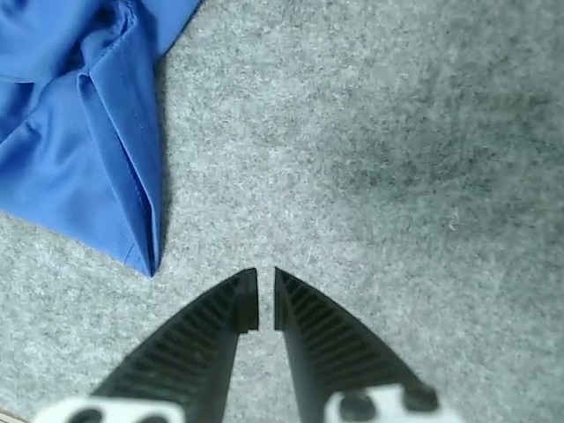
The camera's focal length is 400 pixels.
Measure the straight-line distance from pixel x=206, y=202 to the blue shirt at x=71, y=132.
6.7 cm
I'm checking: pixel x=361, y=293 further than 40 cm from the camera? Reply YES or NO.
NO
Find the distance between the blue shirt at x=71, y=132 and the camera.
17.9 cm
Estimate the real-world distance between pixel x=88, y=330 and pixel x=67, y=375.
3.2 cm
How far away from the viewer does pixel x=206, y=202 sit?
18.5 cm
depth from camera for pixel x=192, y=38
17.2 cm
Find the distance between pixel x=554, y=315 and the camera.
16.6 cm
